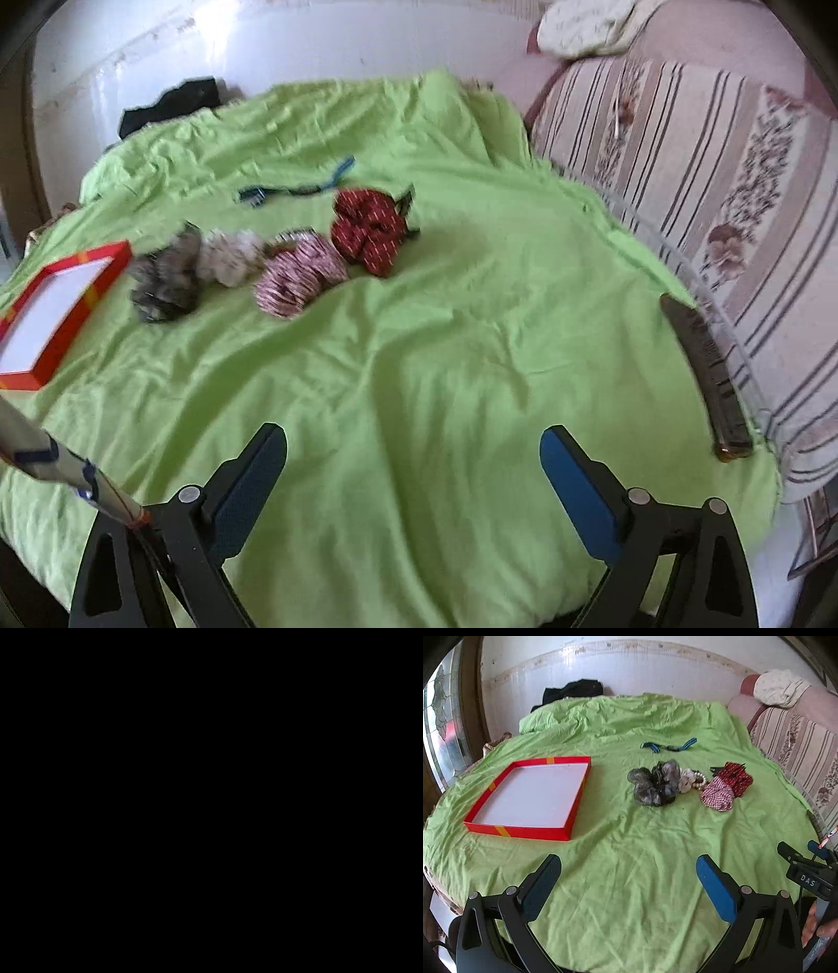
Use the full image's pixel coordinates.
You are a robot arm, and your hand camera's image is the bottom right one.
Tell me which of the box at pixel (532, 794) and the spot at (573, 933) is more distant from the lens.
I think the box at pixel (532, 794).
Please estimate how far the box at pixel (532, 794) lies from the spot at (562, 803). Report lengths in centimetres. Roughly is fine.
Roughly 9 cm in a straight line.
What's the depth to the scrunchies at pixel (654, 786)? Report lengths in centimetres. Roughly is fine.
Its depth is about 29 cm.
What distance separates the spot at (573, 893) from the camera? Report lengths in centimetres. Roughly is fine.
It's 16 cm away.
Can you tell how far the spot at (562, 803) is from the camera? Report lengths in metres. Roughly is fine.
Estimated at 0.28 m.
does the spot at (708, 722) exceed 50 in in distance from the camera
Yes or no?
No
